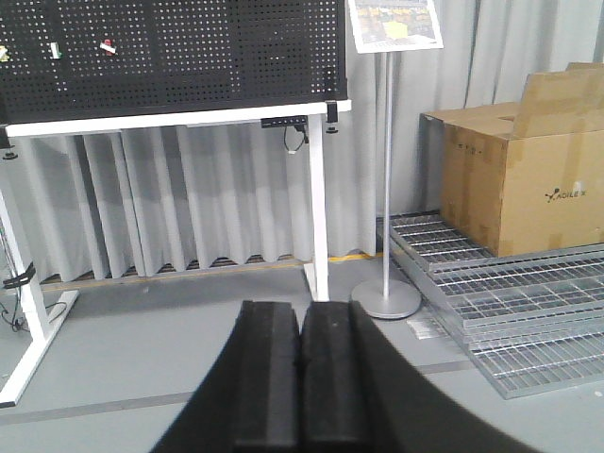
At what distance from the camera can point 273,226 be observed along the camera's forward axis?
2161 millimetres

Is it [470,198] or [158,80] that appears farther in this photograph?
[470,198]

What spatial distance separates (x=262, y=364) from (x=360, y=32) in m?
1.492

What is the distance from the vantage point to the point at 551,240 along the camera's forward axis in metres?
1.730

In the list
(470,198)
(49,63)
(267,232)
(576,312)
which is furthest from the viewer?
(267,232)

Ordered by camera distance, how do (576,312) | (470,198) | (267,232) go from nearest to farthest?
(576,312) → (470,198) → (267,232)

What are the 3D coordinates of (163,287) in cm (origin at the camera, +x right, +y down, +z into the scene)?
(-61.6, 34.0, 209.6)

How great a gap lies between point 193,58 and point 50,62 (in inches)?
14.16

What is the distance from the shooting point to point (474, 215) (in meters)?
1.830

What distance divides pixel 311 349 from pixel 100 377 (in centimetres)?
166.3

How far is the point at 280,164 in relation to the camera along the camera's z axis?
2.092 m

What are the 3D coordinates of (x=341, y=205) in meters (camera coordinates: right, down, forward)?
(0.183, -0.028, 2.164)

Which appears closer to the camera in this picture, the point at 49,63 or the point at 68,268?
the point at 49,63

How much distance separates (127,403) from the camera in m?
1.415

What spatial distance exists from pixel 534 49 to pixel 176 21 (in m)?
1.728

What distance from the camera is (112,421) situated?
1357 millimetres

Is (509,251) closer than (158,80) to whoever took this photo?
No

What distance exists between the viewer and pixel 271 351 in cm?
9.8

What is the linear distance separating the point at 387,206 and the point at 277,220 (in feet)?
2.027

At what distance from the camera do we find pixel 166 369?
1.558m

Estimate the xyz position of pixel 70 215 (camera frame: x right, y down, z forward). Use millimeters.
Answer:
(-1004, 18, 2046)

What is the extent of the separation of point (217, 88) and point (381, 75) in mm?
993

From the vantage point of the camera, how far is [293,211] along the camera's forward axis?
2140 mm
